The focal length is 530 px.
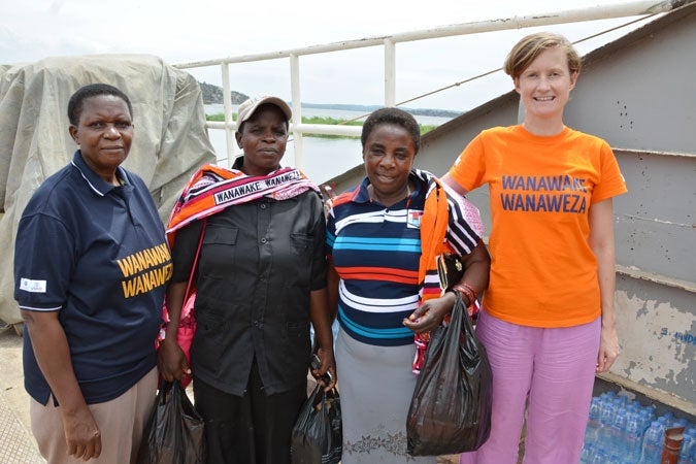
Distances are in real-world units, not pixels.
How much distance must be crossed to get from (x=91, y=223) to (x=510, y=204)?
150 cm

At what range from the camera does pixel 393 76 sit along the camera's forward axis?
3.28 m

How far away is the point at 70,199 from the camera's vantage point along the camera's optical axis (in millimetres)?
1790

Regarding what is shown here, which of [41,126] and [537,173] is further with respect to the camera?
[41,126]

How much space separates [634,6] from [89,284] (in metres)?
2.45

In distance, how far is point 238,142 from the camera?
2.18m

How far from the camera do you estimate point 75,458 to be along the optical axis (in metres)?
1.94

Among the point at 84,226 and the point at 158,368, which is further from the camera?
the point at 158,368

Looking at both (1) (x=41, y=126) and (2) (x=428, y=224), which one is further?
(1) (x=41, y=126)

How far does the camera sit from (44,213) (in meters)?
1.72

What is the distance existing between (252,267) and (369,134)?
0.69 meters

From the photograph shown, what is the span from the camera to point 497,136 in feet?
6.76

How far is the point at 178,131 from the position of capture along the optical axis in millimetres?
5602

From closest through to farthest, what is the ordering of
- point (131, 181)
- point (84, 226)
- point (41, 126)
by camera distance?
1. point (84, 226)
2. point (131, 181)
3. point (41, 126)

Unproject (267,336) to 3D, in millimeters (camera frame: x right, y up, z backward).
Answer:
(-321, -418, -2098)

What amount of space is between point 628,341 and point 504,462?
0.94 meters

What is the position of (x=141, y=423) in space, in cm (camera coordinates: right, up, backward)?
(-86, -80, -220)

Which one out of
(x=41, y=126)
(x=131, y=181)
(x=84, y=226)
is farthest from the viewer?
(x=41, y=126)

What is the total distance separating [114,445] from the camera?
2.01 meters

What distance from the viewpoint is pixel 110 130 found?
1.94 metres

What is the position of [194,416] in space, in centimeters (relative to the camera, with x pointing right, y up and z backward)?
(-65, -78, -223)

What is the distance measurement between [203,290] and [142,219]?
14.3 inches

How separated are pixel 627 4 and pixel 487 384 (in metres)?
1.72
